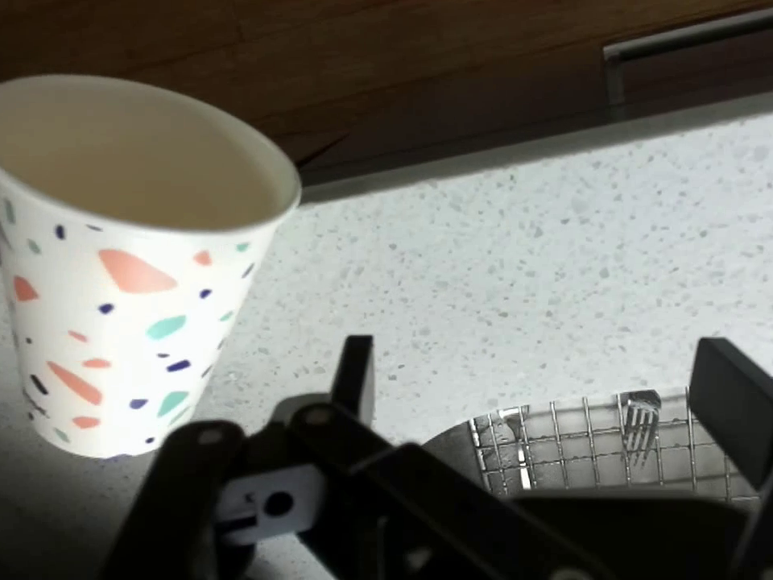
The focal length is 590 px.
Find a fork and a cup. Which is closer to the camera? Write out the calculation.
Fork: pixel (635, 421), depth ≈ 49.1 cm
Cup: pixel (145, 190), depth ≈ 16.0 cm
Depths: 16.0 < 49.1
Closer to the camera: cup
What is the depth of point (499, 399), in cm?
24.2
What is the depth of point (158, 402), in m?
0.188
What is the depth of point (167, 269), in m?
0.149
